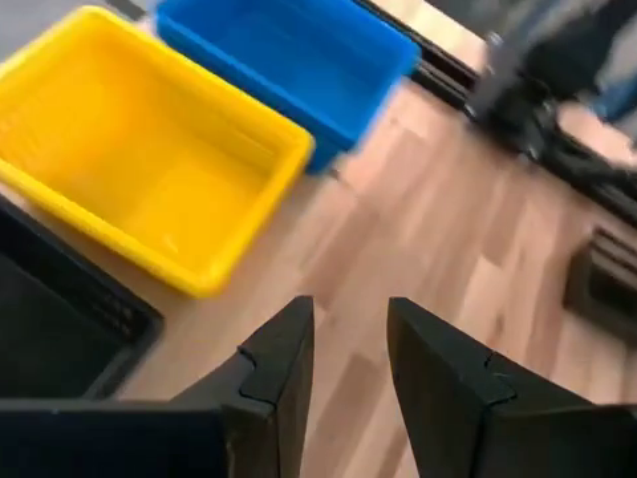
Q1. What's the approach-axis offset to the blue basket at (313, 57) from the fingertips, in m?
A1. ~0.306 metres

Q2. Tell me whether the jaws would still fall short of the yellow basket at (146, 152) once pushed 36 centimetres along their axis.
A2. No

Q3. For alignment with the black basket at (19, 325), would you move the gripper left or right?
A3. Left

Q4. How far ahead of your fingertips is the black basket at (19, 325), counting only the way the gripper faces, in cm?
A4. ~11.3 centimetres

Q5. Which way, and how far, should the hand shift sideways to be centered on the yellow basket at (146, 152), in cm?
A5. 12.9 centimetres left

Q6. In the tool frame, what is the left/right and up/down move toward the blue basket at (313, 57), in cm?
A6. 1.6 centimetres left, 7.9 centimetres up

